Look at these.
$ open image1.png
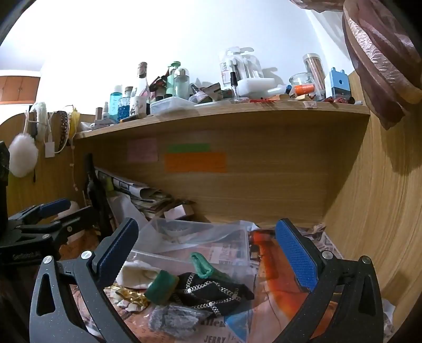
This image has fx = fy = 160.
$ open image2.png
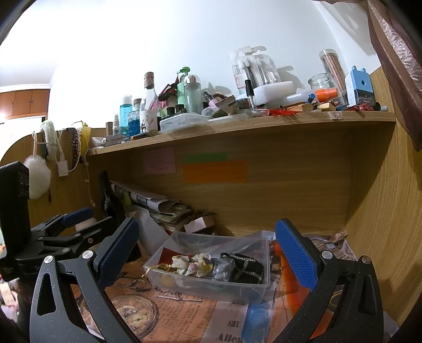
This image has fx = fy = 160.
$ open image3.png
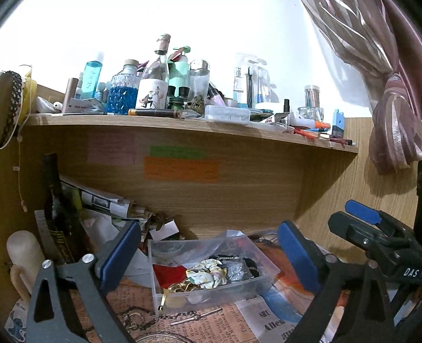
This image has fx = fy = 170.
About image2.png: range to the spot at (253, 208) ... 18.4 inches
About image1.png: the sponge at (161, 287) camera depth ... 8.3 inches
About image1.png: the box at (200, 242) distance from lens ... 17.5 inches
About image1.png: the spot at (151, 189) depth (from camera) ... 21.0 inches
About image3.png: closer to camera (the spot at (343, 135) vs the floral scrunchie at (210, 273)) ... The floral scrunchie at (210, 273)
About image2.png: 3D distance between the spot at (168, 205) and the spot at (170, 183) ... 3.6 inches
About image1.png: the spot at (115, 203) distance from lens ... 16.9 inches
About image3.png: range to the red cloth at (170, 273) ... 10.9 inches
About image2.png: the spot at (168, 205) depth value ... 20.2 inches
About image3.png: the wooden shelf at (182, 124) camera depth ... 9.2 inches
